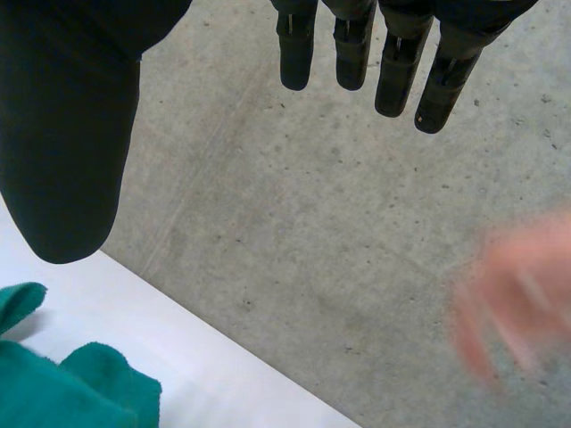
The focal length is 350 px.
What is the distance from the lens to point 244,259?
0.66 meters

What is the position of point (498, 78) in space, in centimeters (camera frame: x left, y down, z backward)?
(-36.6, -22.6, -59.1)

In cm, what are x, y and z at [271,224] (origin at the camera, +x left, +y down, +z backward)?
(2.0, 2.4, -65.3)

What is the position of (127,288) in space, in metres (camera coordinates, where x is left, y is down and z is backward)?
(0.280, 0.140, -0.631)

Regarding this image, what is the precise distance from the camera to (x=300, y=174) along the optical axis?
2.111 feet

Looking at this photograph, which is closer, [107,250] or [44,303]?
[44,303]

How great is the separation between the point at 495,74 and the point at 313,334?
0.55 meters

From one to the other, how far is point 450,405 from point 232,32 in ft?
2.56

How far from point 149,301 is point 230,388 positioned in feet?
0.69

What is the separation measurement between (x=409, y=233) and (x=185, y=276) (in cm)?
42.4

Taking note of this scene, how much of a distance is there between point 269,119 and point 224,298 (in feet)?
1.14

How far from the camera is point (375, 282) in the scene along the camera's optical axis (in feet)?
2.05

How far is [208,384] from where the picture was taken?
540 millimetres

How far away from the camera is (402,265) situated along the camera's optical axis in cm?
61.8

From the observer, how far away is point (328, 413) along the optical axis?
2.038 ft

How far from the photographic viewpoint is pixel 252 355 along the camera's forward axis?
65.5cm

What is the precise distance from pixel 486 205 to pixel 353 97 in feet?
0.97

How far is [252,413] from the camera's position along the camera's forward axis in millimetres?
536

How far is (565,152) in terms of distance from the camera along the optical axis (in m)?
0.57
